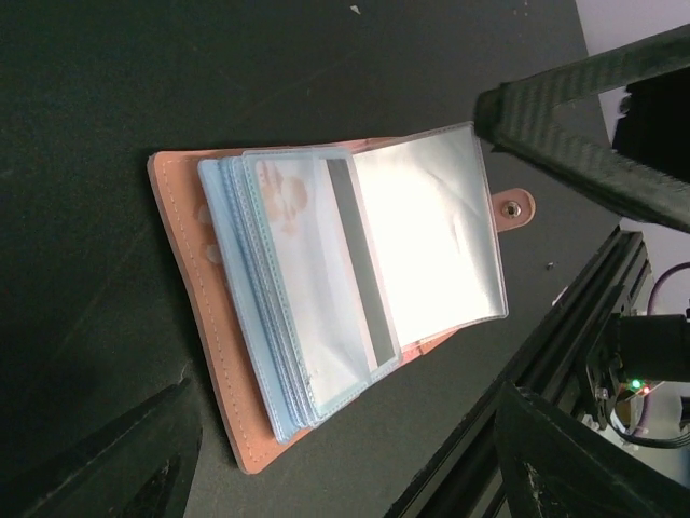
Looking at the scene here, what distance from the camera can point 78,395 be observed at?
10.8 centimetres

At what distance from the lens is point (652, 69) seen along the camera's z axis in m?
0.112

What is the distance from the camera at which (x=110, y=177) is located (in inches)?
4.75

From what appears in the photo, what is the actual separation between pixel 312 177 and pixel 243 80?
4.5 centimetres

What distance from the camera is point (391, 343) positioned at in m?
0.181

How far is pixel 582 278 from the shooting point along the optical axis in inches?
16.61

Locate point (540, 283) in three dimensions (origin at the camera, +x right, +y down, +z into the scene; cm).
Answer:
(15.5, 1.6, 33.4)

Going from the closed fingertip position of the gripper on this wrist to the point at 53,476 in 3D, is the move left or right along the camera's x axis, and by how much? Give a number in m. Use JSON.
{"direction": "left", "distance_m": 0.040}

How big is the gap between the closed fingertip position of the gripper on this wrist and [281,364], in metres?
0.047

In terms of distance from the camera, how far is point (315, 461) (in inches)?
6.18

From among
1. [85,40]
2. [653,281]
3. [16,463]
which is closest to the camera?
[16,463]

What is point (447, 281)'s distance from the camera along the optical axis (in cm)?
20.9

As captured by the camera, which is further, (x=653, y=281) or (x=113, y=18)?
(x=653, y=281)

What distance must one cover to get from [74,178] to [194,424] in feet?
0.244

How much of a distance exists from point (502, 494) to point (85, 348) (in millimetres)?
240

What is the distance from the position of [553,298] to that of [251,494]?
0.981 ft

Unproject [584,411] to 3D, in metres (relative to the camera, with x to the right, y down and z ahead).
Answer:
(0.206, 0.128, 0.361)

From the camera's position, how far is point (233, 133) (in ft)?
0.499

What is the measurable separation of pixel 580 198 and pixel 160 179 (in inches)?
17.51

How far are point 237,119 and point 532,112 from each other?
0.100 meters

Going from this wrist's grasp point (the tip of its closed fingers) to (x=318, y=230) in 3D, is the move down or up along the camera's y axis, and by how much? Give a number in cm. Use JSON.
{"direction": "up", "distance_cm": 4.5}

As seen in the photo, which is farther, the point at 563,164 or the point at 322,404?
the point at 322,404

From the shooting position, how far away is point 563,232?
39.1cm

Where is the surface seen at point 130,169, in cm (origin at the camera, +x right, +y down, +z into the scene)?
(-6.4, -2.8, 12.5)

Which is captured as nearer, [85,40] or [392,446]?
[85,40]

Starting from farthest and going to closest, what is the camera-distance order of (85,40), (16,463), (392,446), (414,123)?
(414,123)
(392,446)
(85,40)
(16,463)

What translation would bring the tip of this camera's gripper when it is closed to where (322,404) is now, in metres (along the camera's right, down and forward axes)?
(-0.009, 0.015, 0.049)
